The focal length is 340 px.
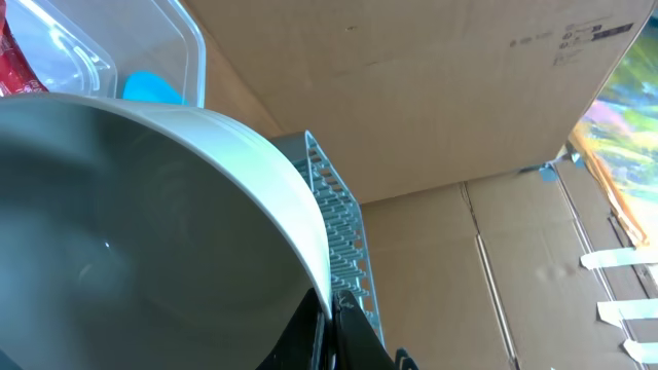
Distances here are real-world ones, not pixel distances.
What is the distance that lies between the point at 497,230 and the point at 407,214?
12.29 inches

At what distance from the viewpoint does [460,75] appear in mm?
717

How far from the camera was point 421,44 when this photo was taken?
635 millimetres

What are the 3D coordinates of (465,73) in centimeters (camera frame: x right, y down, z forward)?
(28.9, -24.2, 71.3)

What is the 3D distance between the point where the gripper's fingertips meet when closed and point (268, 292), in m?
0.05

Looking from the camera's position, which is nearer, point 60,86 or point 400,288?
point 60,86

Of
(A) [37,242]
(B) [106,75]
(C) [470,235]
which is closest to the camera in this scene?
(A) [37,242]

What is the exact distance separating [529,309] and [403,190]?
54.7cm

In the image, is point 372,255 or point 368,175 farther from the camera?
point 372,255

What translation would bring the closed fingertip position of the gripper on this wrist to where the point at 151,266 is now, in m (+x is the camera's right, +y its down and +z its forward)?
(-0.075, 0.000, 0.046)

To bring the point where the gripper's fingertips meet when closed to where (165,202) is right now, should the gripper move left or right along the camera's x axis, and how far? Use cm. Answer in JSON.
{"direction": "left", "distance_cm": 6.7}

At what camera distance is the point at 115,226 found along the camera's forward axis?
13.2 cm

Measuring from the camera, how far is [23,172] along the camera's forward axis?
0.333 ft

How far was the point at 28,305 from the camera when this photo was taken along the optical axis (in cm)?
10.9

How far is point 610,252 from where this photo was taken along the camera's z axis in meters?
1.04

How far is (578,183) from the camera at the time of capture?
113.8 centimetres

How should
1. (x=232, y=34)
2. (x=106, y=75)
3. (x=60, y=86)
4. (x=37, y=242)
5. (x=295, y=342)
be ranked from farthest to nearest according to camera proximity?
1. (x=232, y=34)
2. (x=106, y=75)
3. (x=60, y=86)
4. (x=37, y=242)
5. (x=295, y=342)

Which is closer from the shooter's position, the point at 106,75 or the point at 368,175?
the point at 106,75

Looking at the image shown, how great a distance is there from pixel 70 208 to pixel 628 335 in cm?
133.4

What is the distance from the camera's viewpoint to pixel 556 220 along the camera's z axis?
3.660ft

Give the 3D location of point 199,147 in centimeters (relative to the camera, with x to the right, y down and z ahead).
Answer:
(-2.8, -0.8, 7.1)

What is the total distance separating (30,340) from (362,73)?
663 millimetres

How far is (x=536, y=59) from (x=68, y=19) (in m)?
0.79

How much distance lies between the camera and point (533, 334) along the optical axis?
101.8 cm

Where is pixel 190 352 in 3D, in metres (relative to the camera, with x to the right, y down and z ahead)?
(-0.056, 0.067, 0.134)

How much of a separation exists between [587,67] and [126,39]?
0.88 m

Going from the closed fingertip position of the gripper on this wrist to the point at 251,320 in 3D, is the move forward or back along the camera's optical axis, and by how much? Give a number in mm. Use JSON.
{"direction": "forward", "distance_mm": 44}
